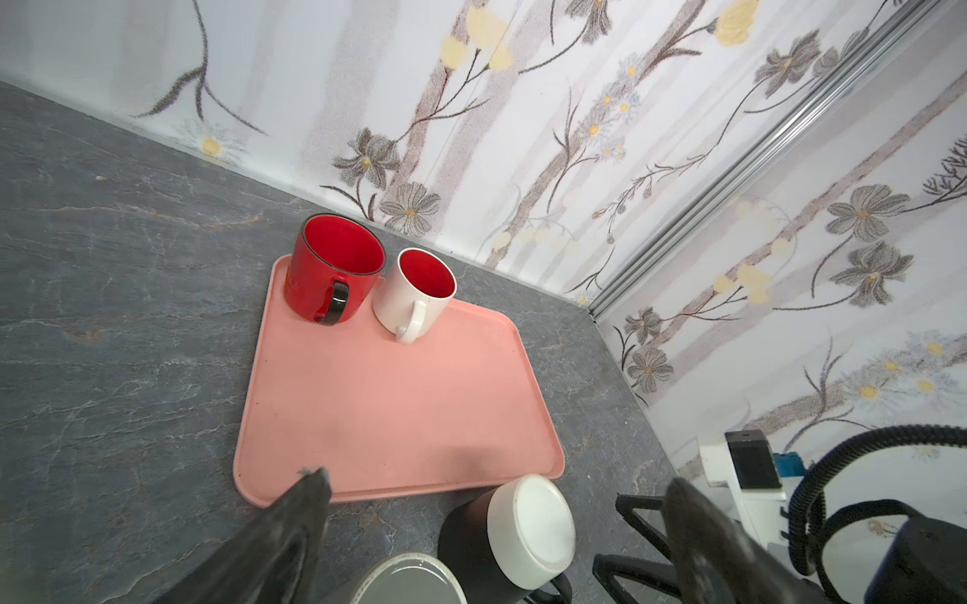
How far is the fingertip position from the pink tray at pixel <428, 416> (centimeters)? About 31.7 cm straight-line.
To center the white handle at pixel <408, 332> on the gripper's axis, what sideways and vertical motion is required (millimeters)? To center the white handle at pixel <408, 332> on the tool axis, the gripper moves 96 mm left and 119 mm down.
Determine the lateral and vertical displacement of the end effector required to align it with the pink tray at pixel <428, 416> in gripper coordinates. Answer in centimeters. Aligning the claw with the pink tray at pixel <428, 416> in the gripper's own frame takes 7.4 cm left and 20.3 cm down.
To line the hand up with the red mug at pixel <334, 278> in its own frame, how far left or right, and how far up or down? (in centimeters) The in-plane displacement from the gripper axis to the red mug at pixel <334, 278> amounts to 15.5 cm left and 4.5 cm down.
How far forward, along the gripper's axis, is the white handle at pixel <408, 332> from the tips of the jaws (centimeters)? About 27.1 cm.
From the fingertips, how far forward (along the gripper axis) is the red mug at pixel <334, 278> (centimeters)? Around 24.7 cm forward.
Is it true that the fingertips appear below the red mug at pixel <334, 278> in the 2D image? Yes.
